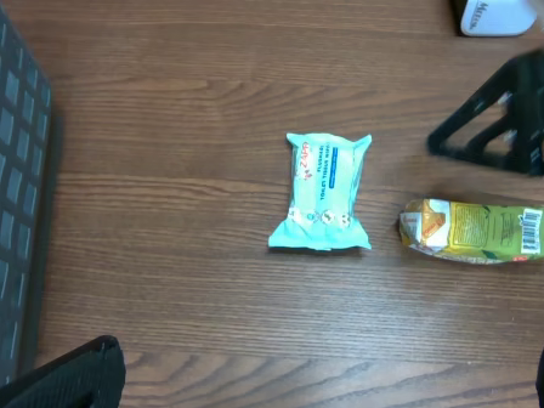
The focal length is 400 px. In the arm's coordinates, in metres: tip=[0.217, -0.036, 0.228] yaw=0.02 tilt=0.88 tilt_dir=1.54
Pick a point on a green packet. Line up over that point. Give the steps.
Green packet: pixel (470, 232)
Where the gripper would land: (304, 385)
Gap right in the picture ~ 0.128 m
Gap up in the picture ~ 0.112 m
Picture right, in the arm's axes = (cos(yaw), sin(yaw)) = (cos(0.02), sin(0.02)) = (1.000, 0.020)
Picture up, in the arm's axes = (-sin(yaw), cos(yaw)) = (-0.020, 1.000)
Move = gap right * picture right + gap up * picture up = 0.128 * (1.000, 0.020) + 0.112 * (-0.020, 1.000) = (0.126, 0.115) m
Target = tip + move = (0.217, -0.036) + (0.126, 0.115) = (0.343, 0.079) m
Distance to move = sqrt(0.126**2 + 0.115**2) = 0.171 m
Lined up to begin with (within 0.02 m)? 0.171 >= 0.02, so no
